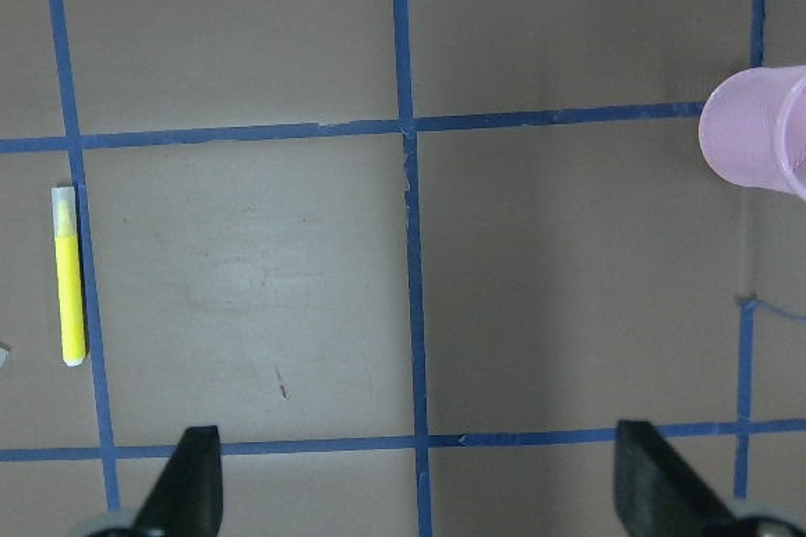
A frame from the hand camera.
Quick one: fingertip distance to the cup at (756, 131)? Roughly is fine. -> 32 cm.
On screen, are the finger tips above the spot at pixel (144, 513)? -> Yes.
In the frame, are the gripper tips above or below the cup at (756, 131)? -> Below.
